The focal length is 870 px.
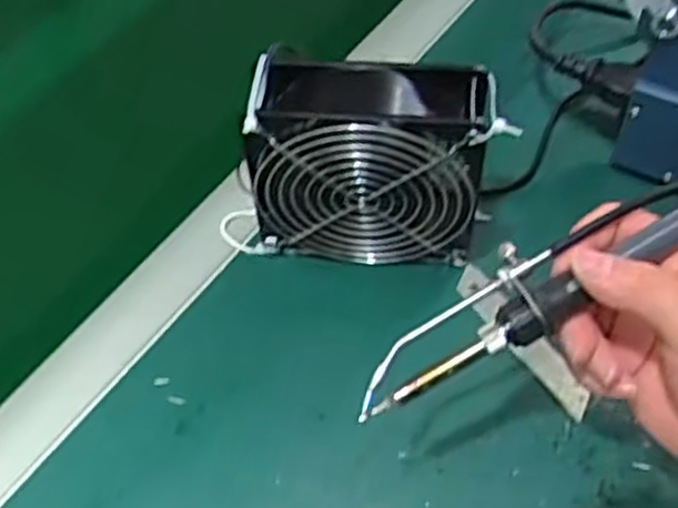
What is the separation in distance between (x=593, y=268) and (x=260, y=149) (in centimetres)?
17.3

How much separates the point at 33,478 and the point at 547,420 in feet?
0.871

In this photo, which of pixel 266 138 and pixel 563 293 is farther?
pixel 266 138

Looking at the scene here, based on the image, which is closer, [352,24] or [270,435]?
[270,435]

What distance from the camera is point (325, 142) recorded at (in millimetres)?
425

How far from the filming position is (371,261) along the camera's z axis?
0.503m

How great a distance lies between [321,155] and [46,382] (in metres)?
0.201

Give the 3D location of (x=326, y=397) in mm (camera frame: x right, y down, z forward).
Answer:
(-6, 76, 457)

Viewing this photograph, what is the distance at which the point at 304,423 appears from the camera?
17.87 inches

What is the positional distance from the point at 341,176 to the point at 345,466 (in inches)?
5.79

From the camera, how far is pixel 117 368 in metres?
0.483

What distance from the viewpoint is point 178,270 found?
510mm

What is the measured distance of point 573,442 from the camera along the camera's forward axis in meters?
0.440

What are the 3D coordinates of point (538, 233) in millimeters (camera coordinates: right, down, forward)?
(116, -12, 510)

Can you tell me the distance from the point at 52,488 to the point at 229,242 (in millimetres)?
169

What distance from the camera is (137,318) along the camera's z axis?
0.496 m

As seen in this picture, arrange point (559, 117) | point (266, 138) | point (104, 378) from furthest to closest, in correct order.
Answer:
point (559, 117)
point (104, 378)
point (266, 138)

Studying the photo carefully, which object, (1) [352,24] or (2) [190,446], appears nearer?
(2) [190,446]

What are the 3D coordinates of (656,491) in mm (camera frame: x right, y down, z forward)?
(153, 114, 424)

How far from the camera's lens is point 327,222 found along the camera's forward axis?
47.5cm

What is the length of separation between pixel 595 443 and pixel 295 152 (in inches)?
8.20

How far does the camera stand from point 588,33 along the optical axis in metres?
0.577

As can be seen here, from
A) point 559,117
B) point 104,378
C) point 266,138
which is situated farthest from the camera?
point 559,117
